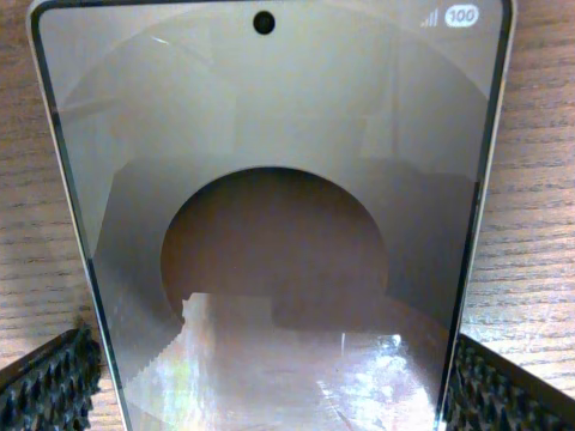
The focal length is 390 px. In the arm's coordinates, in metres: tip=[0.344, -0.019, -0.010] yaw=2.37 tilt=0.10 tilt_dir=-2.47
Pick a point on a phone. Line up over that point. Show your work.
Phone: pixel (276, 125)
Spot straight below the gripper: (273, 353)
Offset right in the image ≈ 0.000 m
Offset up in the image ≈ 0.056 m
Image right, in the arm's axes = (cos(yaw), sin(yaw)) = (cos(2.37), sin(2.37)) = (-0.717, 0.697)
Image up, in the arm's axes = (-sin(yaw), cos(yaw)) = (-0.697, -0.717)
Move = offset right × image right + offset up × image up = 0.000 × (-0.717, 0.697) + 0.056 × (-0.697, -0.717) = (-0.039, -0.040) m
Target = tip + move = (0.344, -0.019) + (-0.039, -0.040) = (0.305, -0.059) m
Length of the move = √((-0.039)² + (-0.040)²) = 0.056 m
Lined up before the move (within 0.02 m)? 0.056 ≥ 0.02, so no
